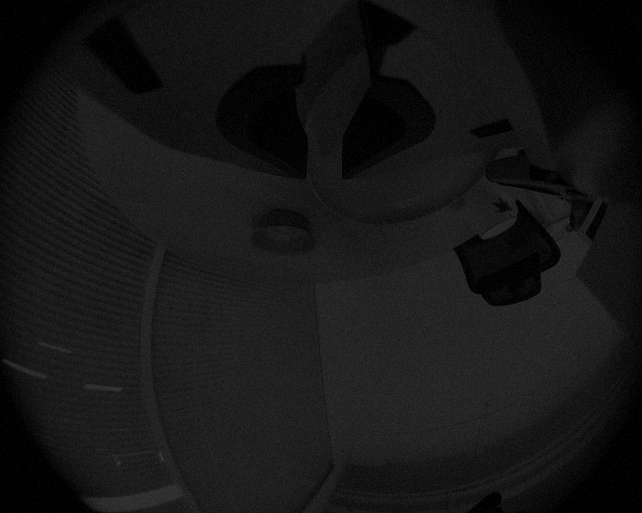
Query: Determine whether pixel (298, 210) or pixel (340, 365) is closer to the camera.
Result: pixel (298, 210)
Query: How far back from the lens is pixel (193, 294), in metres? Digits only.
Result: 0.44
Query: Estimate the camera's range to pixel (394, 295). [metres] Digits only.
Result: 1.10
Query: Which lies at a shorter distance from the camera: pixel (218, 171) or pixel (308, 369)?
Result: pixel (218, 171)
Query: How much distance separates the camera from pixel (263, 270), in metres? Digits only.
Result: 0.47
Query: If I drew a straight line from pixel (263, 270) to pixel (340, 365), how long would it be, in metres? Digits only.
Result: 1.04
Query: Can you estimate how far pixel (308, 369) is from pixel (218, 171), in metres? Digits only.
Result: 1.16
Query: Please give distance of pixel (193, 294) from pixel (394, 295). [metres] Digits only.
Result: 1.24
